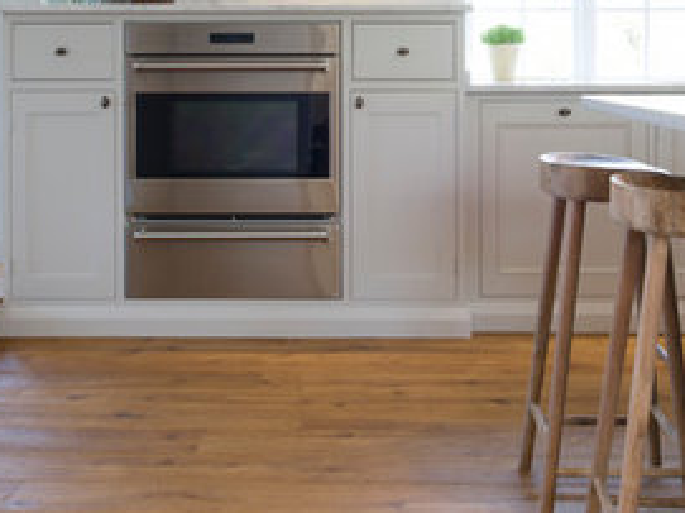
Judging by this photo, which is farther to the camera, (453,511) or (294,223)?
(294,223)

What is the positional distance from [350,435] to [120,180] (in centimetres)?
157

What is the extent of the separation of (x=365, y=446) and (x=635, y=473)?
1174 mm

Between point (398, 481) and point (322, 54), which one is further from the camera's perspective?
point (322, 54)

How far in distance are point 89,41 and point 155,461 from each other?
1850mm

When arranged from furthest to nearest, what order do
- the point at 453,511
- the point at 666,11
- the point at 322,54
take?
the point at 666,11
the point at 322,54
the point at 453,511

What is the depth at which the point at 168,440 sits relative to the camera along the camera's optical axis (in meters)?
2.89

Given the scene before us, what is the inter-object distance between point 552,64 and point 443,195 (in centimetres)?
114

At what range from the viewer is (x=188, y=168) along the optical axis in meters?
4.07

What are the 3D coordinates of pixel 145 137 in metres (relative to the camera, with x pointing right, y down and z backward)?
(-0.70, -0.43, -4.06)

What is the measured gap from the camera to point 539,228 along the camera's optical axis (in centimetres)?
408

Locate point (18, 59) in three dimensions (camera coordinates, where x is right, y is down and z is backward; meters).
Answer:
(-1.14, -0.70, -4.04)

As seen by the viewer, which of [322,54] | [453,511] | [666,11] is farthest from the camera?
[666,11]

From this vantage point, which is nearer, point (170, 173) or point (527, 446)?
point (527, 446)

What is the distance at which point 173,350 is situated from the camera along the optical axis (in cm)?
393

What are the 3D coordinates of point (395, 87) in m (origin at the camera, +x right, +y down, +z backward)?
(0.19, -0.61, -3.99)

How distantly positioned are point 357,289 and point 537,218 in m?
0.70

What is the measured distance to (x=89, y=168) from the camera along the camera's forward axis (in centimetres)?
406

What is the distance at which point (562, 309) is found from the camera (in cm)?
234

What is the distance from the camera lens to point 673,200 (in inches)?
66.7

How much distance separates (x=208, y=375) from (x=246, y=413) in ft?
1.53

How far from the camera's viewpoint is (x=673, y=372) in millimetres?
2256

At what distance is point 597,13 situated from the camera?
479cm
